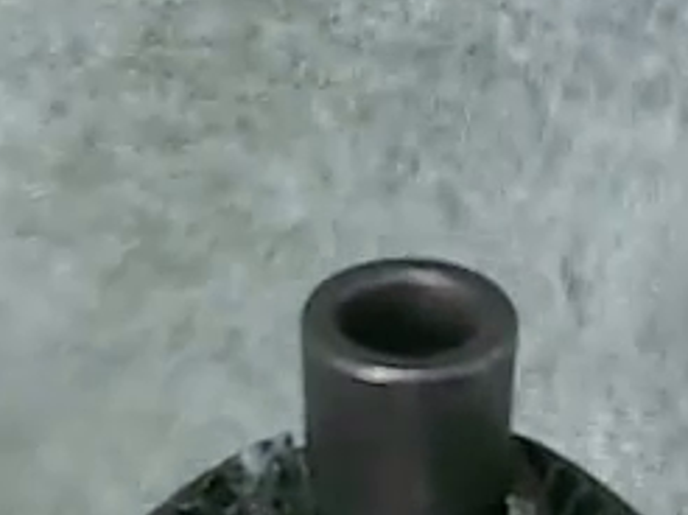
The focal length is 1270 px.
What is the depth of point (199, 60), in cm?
20.4
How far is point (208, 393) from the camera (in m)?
0.207
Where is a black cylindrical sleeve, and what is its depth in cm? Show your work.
Pixel: (406, 463)
Endpoints: (303, 464), (513, 464)
Apparent size = 513 - 303 = 210 px
True size ≈ 2.0 cm
Distance from the camera = focal length × true size / apparent size = 1270 × 2.0 / 210 = 12.1 cm
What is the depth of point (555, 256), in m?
0.209
